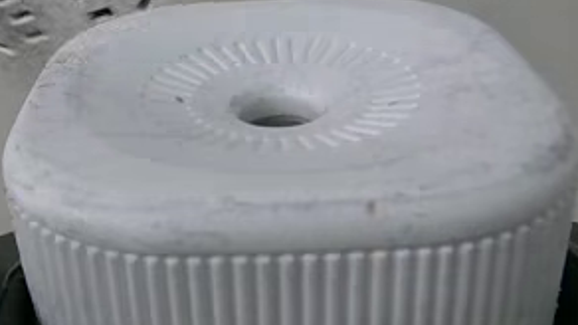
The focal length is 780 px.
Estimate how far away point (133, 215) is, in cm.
6.3
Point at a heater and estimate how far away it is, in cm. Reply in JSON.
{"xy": [286, 260], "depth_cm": 6.2}
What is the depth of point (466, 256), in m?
0.063
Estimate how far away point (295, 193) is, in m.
0.063
